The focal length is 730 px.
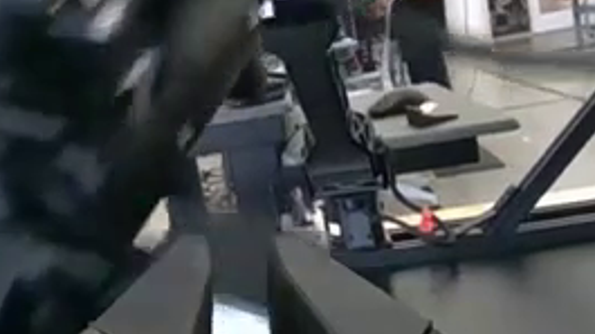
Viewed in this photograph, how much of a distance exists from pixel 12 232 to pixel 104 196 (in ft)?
0.078

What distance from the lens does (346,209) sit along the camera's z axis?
2.610 feet

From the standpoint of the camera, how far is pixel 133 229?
0.179m

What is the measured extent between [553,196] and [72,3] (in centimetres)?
77.6

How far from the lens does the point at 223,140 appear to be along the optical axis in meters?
1.137

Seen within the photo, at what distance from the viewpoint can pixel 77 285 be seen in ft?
0.539

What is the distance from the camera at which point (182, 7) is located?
20.7 cm

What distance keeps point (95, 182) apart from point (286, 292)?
0.091 metres

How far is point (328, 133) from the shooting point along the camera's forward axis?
2.272 ft

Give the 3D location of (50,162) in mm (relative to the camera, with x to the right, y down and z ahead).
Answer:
(-60, -1, 170)

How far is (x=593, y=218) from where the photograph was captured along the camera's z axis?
2.592 feet

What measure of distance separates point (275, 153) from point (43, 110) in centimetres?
97.8

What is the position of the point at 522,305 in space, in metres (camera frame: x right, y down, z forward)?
(0.183, 0.116, 0.654)

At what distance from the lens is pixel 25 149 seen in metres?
0.172

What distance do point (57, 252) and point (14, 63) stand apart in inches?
1.76

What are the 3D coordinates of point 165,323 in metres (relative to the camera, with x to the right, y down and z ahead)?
(-0.014, 0.016, 0.074)

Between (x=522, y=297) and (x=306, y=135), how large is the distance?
0.769ft

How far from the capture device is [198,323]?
0.078 metres
